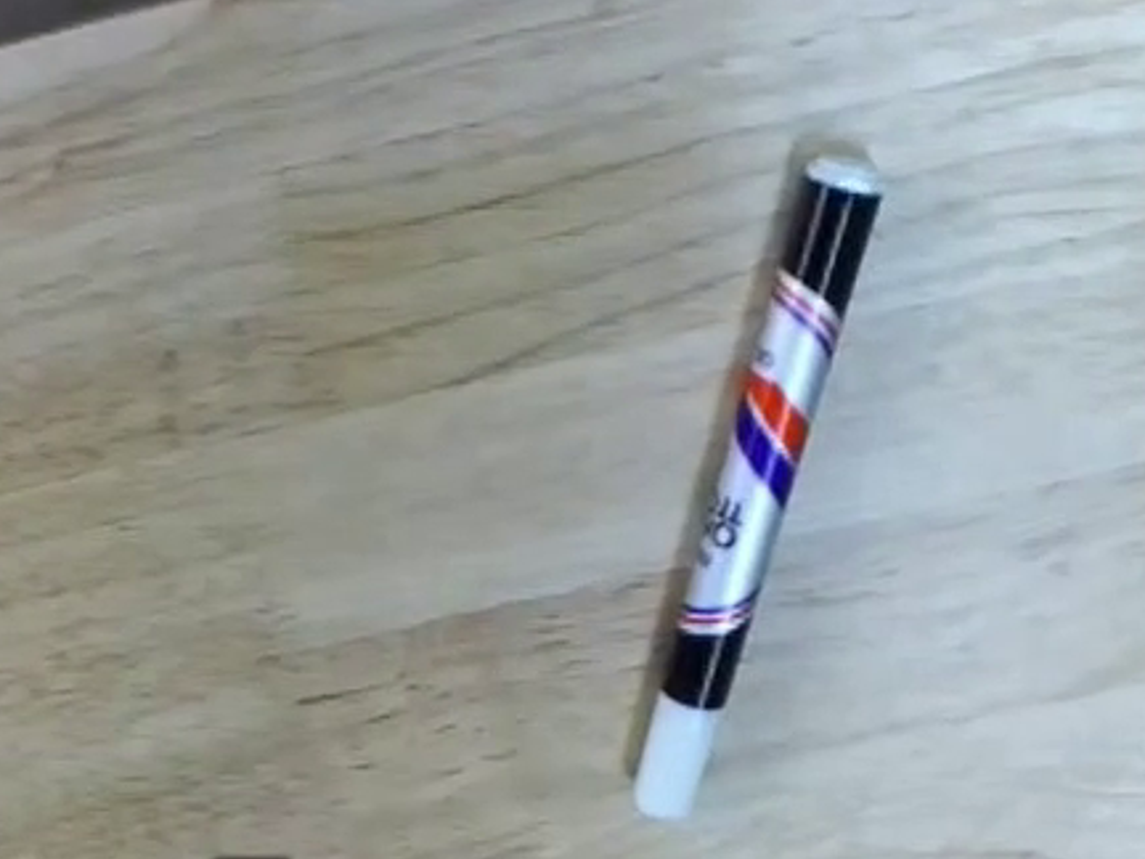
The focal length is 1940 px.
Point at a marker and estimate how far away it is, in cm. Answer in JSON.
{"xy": [836, 194], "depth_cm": 37.7}
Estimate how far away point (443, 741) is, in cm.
44.6
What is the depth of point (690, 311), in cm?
40.3
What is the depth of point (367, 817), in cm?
45.5
